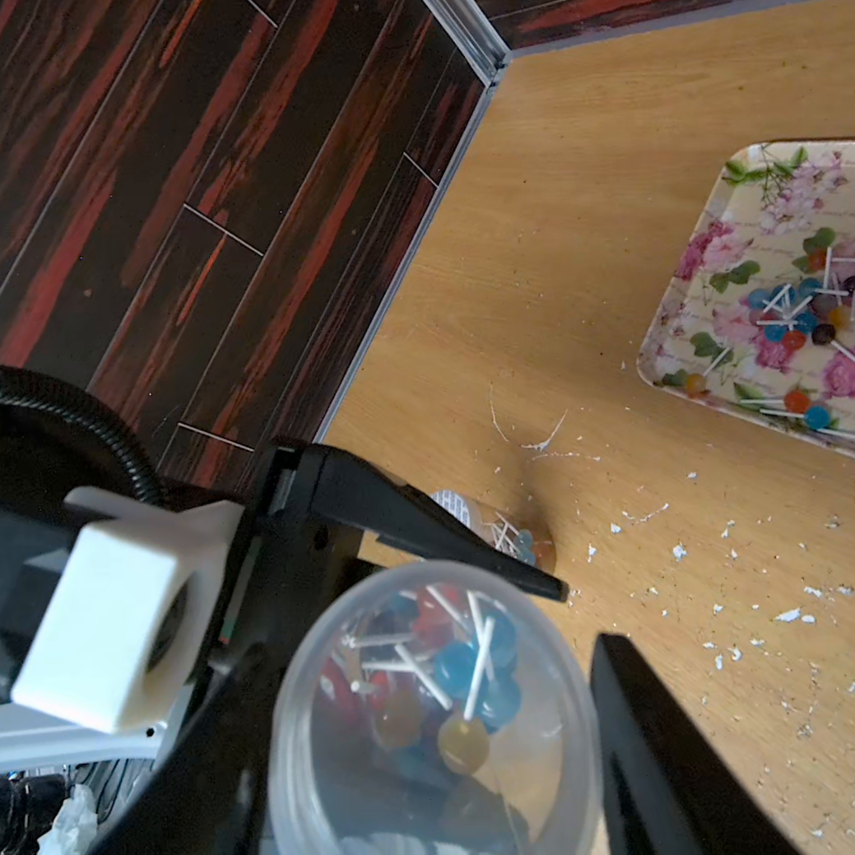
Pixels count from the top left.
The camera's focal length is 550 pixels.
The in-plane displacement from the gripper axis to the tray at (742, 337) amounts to 9.5 inches right and 3.5 inches down.
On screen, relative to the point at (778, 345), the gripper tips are lower.
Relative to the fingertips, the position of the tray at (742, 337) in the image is higher.
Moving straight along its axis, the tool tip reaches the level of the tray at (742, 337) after 12.7 inches.
